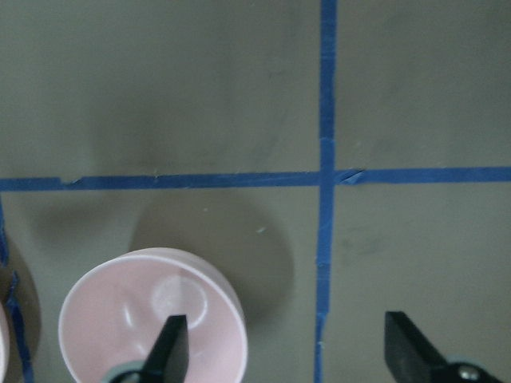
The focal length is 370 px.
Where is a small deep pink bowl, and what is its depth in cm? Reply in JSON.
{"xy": [116, 310], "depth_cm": 26.9}
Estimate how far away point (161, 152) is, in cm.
25.3
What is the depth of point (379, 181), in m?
0.246
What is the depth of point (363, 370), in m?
0.282
